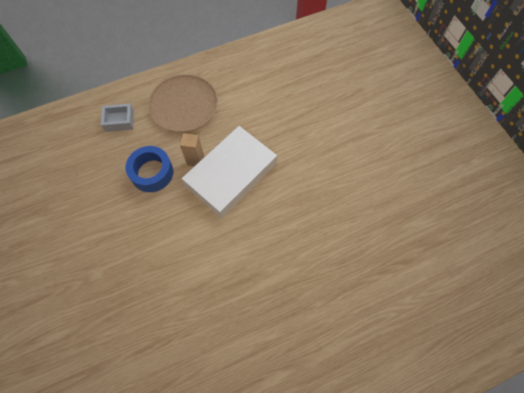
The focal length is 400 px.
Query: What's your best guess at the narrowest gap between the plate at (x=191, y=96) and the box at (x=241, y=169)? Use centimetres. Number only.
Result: 8.9
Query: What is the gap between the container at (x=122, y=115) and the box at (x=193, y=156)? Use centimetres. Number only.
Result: 18.6
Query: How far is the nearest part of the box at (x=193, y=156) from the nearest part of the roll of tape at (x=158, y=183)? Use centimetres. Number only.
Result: 3.9
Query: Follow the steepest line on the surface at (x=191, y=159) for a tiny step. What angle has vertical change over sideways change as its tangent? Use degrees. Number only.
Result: 90
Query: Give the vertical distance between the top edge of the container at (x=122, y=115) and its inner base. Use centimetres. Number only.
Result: 2.6
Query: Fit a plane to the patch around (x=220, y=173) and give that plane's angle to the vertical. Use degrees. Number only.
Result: 90
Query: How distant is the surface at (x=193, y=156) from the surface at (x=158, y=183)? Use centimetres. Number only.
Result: 11.4
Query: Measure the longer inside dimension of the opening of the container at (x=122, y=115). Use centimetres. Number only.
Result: 6.3
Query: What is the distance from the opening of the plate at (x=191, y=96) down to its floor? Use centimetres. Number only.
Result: 1.4
